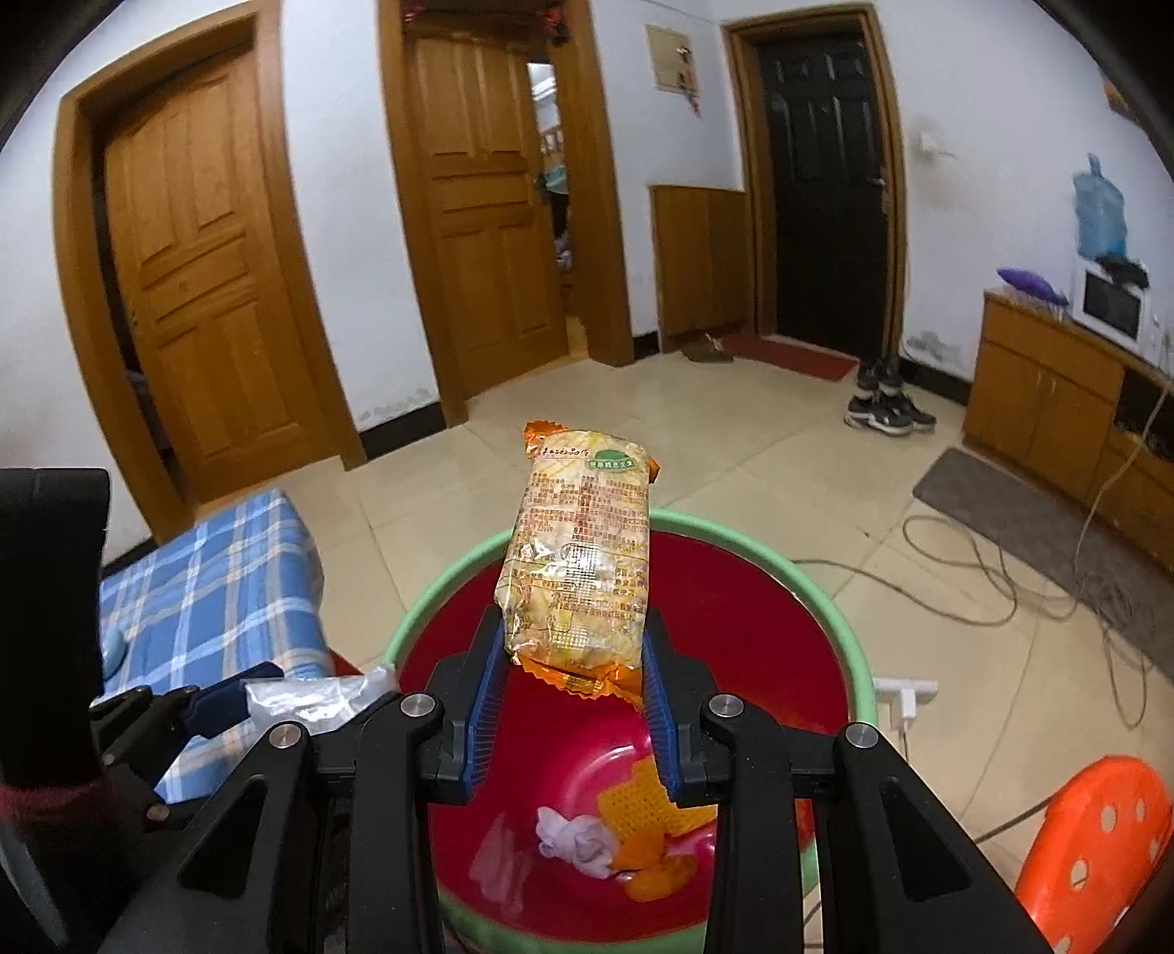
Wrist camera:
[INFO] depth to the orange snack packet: 117 mm
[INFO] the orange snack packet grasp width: 38 mm
